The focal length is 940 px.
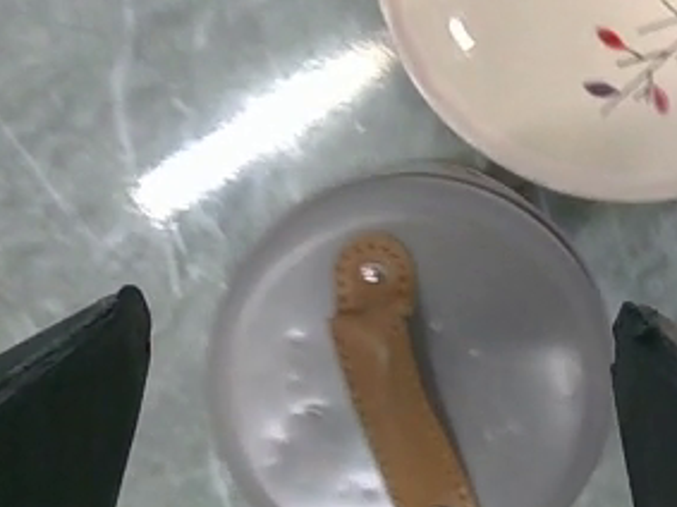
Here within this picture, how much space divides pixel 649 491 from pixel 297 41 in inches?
11.71

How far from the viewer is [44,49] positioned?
0.404 metres

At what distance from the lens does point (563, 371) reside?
235mm

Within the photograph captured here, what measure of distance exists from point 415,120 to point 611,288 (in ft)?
0.356

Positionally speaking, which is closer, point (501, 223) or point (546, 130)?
point (501, 223)

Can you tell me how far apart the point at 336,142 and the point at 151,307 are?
0.107 metres

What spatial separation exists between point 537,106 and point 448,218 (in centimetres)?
15.8

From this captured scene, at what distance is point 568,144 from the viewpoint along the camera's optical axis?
0.374 m

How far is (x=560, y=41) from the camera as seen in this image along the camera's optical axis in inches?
14.54

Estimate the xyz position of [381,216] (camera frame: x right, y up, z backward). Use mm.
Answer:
(11, 9, -236)

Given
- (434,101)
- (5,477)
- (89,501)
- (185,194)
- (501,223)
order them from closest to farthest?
(5,477) → (89,501) → (501,223) → (434,101) → (185,194)

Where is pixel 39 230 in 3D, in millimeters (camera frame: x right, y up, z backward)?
(-128, 10, -415)

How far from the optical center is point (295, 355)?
0.238 meters

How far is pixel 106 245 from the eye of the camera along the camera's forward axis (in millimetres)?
412

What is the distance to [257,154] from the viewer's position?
0.399 meters

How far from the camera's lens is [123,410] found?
0.144 metres

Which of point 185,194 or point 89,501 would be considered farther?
point 185,194

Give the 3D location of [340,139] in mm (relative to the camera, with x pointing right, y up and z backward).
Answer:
(1, 48, -394)

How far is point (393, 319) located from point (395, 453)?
3.4 centimetres

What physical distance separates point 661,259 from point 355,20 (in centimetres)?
16.2

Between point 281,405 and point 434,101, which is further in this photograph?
point 434,101

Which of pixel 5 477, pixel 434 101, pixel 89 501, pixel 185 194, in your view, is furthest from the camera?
pixel 185 194

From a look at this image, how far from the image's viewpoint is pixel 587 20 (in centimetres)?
36.7
